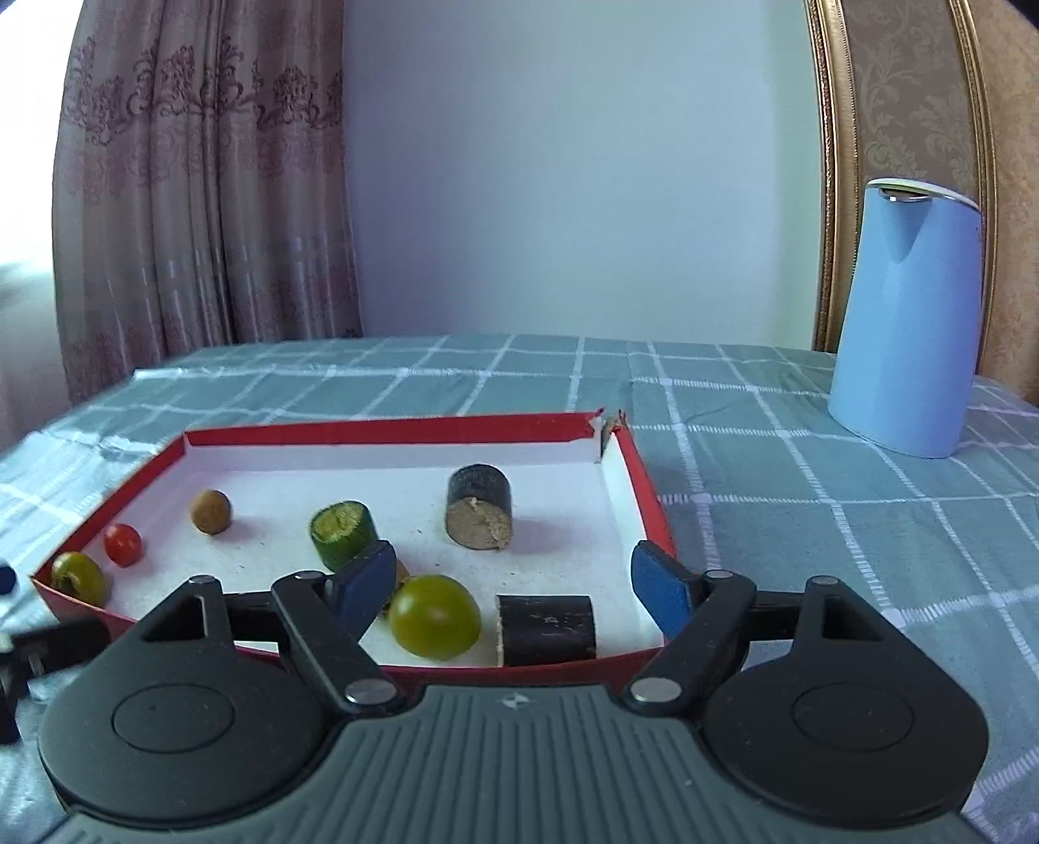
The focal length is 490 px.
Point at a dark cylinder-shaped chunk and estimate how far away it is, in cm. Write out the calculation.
Pixel: (478, 517)
Endpoints: (478, 464), (478, 549)
Span in pixels = 549 - 464 = 85 px
Physical span ≈ 4.4 cm
Depth = focal length * physical span / span in pixels = 490 * 4.4 / 85 = 25.4 cm
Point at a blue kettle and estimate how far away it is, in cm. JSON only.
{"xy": [907, 352], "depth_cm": 30.5}
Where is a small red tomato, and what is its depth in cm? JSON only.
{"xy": [124, 546], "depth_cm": 21.1}
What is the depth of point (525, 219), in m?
1.093
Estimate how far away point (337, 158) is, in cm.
119.2
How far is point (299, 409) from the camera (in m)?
0.438
